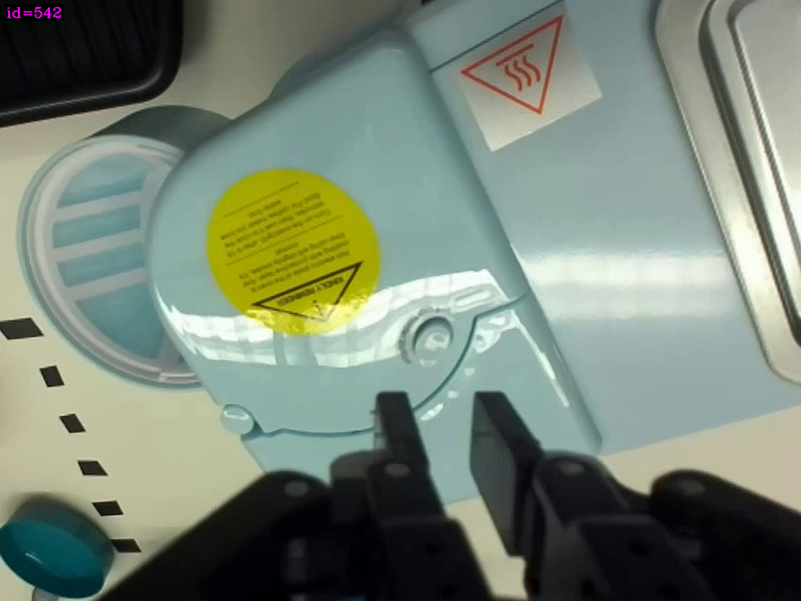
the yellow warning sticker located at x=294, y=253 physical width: 6.3 cm
